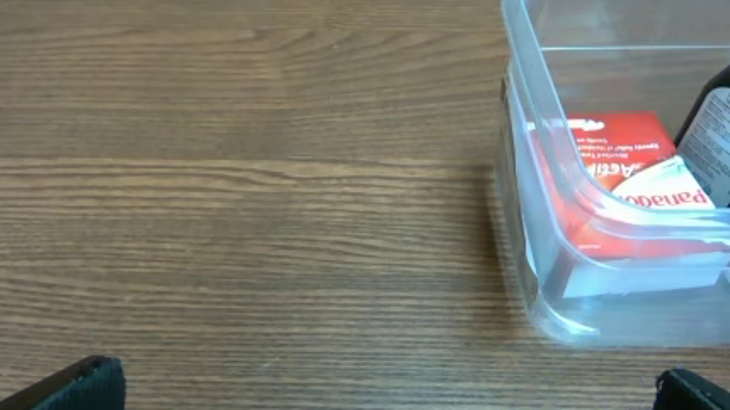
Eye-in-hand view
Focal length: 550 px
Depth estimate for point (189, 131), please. approx. 0.312 m
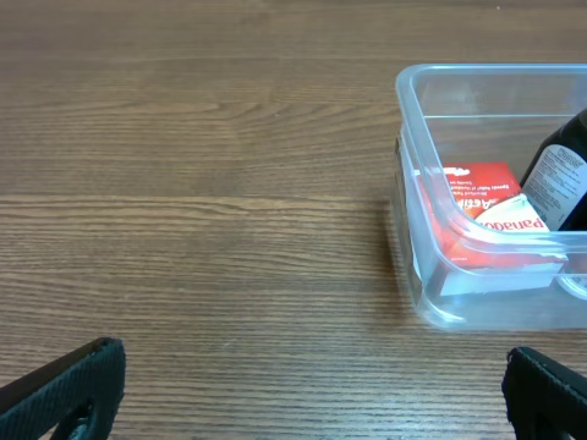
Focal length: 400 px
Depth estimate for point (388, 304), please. approx. 0.238 m
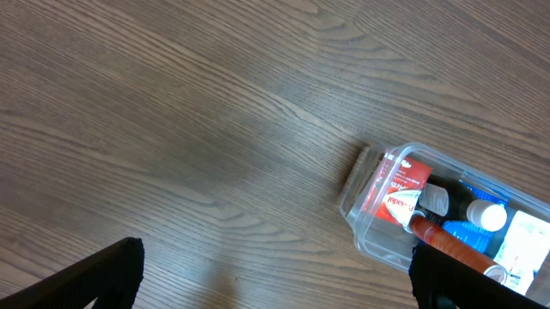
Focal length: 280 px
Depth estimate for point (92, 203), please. approx. 0.359 m
